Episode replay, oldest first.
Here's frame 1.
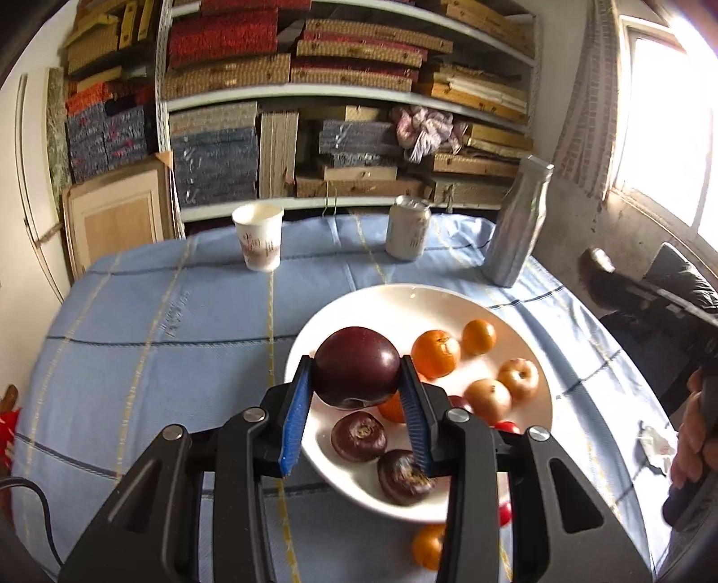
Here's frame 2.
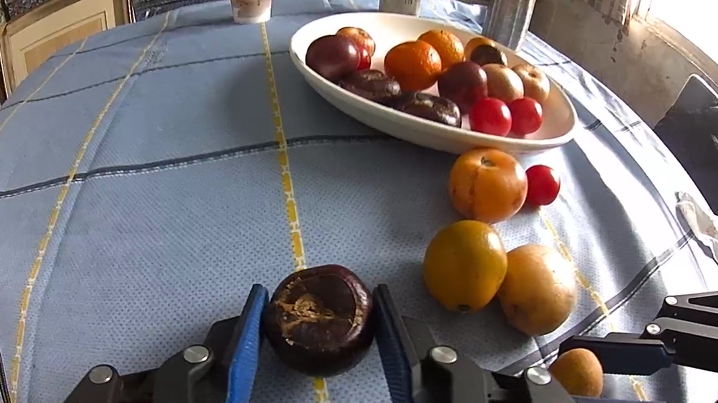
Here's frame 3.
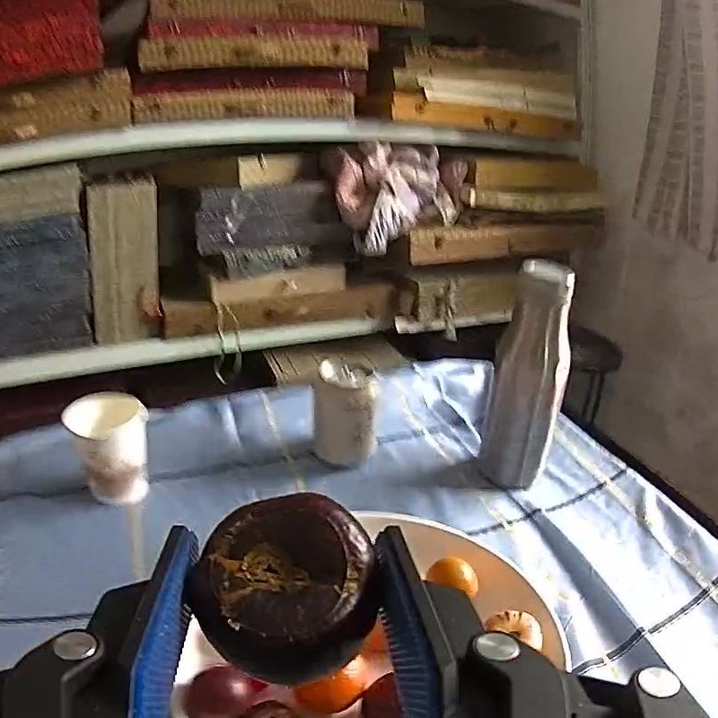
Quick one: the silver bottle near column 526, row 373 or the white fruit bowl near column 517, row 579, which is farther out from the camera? silver bottle
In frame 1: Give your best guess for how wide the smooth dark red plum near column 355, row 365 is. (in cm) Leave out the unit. 3.7
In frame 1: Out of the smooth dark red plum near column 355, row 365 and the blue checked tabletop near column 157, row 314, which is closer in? smooth dark red plum
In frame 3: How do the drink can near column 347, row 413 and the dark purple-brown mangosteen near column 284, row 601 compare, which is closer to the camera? dark purple-brown mangosteen
